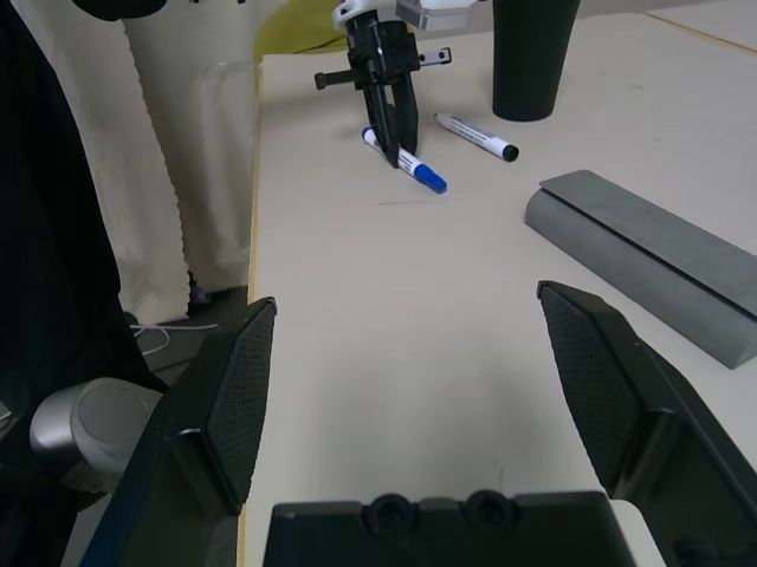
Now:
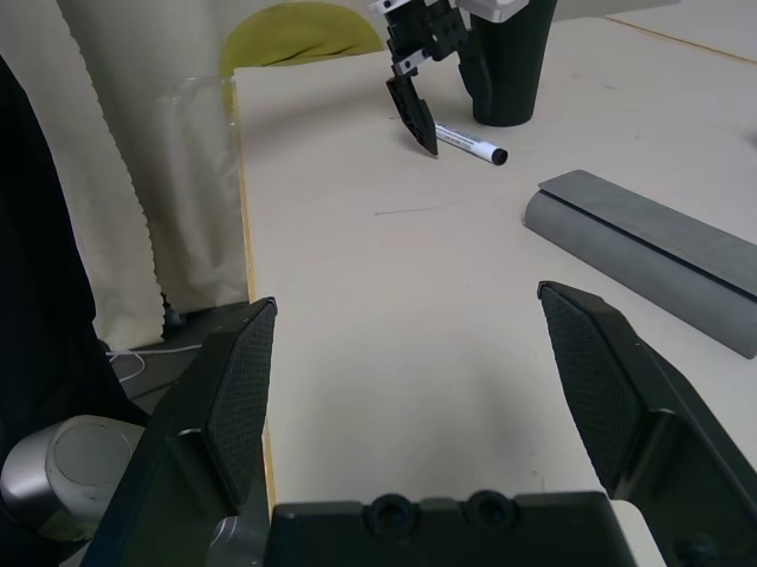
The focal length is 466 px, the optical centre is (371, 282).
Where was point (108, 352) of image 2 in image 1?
[134, 325]
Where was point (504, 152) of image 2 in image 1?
[515, 149]
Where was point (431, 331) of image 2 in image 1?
[420, 320]
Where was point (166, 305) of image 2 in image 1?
[192, 283]
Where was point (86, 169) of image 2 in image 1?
[123, 148]
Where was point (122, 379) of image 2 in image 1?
[145, 353]
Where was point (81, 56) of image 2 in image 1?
[121, 38]
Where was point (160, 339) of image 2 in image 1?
[185, 316]
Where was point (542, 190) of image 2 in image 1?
[543, 189]
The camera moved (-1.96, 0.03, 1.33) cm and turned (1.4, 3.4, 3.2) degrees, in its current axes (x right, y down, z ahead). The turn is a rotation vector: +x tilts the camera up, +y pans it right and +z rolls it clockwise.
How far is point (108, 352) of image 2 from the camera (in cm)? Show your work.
Same point in image 1: (134, 325)
Lens distortion: small
Without the rotation = (134, 325) rotated by (-1.4, -3.4, -3.2) degrees = (101, 353)
Parallax in x = 101 - 108 = -7 px, too small to triangulate
Estimated depth ~ 131.6 cm
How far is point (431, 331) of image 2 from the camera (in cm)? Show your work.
Same point in image 1: (420, 320)
Lens distortion: small
Without the rotation = (420, 320) rotated by (-1.4, -3.4, -3.2) degrees = (395, 329)
Parallax in x = 395 - 431 = -36 px
Pixels from centre = 395 - 371 = 24 px
Depth = (focal length * move right - pixels from centre * move ahead) / parallax = (466 * (-1.96) - 24 * 1.33) / (-36) = (-913.36 - 31.92) / (-36) = -945.28 / (-36) = 26.3 cm
